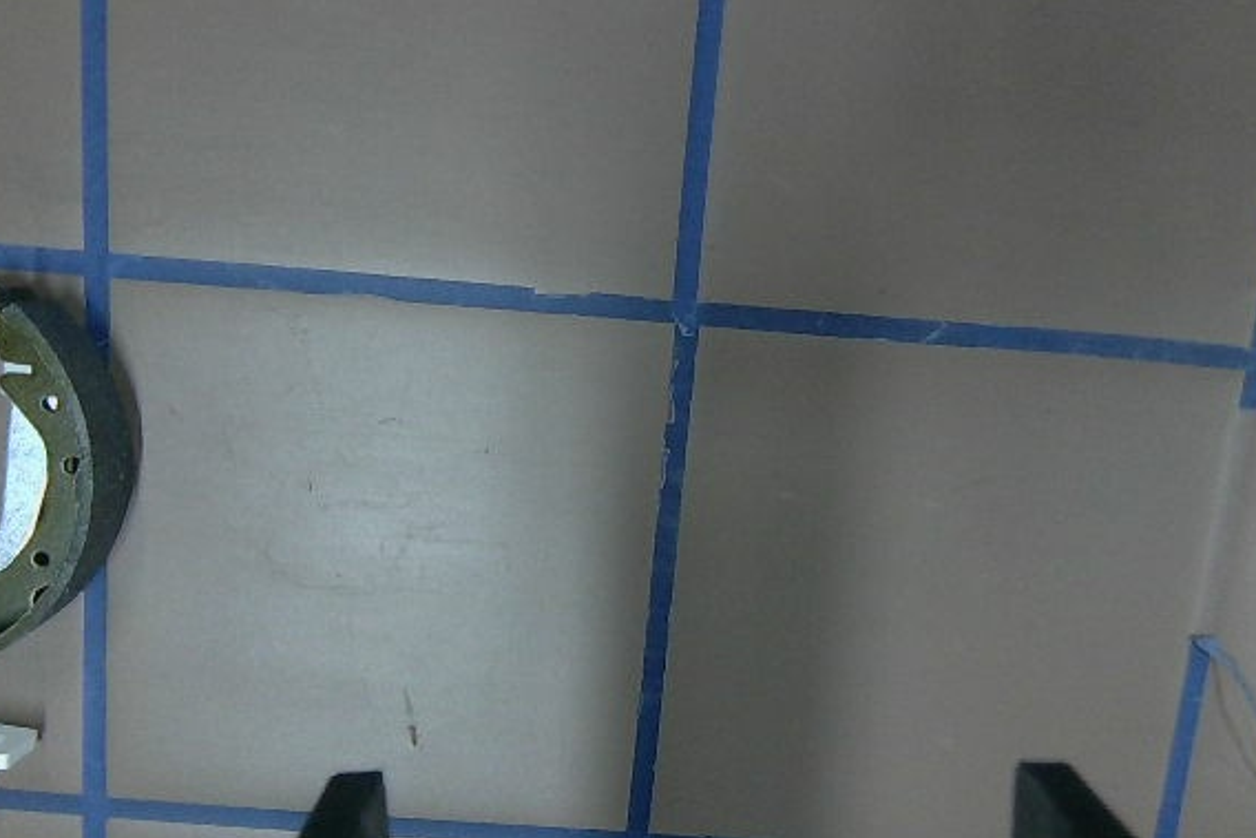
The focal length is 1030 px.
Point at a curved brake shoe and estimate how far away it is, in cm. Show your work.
Location: (56, 379)
Opposite edges: (25, 634), (58, 308)
Apparent span = √((58 − 25)² + (634 − 308)²) = 328 px
Real span ≈ 13.3 cm
Distance = focal length × real span / apparent span = 1030 × 13.3 / 328 = 41.8 cm
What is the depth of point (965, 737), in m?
0.46
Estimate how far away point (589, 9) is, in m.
0.40
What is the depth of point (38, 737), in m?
0.45
